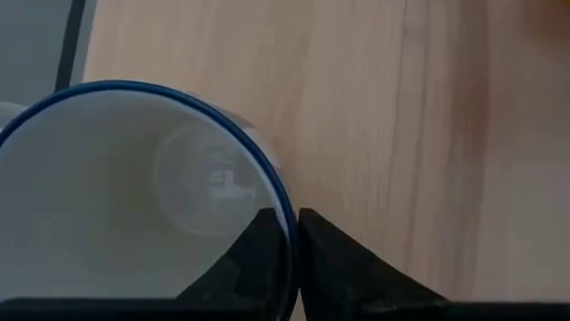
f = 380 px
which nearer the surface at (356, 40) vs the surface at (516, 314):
the surface at (516, 314)
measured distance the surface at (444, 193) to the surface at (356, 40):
6.8 inches
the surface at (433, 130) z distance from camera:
12.6 inches
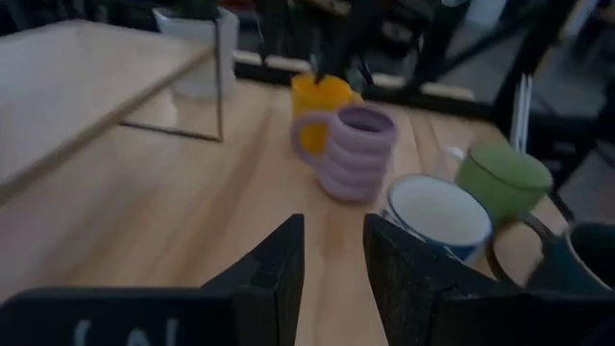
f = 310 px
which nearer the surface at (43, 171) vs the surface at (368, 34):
the surface at (43, 171)
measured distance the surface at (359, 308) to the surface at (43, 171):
10.5 inches
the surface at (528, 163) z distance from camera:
13.8 inches
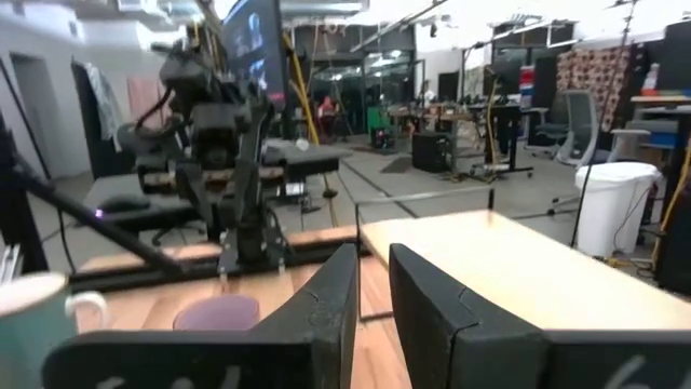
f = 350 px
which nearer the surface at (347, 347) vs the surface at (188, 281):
the surface at (347, 347)
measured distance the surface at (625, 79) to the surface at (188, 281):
186.0 inches
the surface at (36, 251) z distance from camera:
22.7 inches
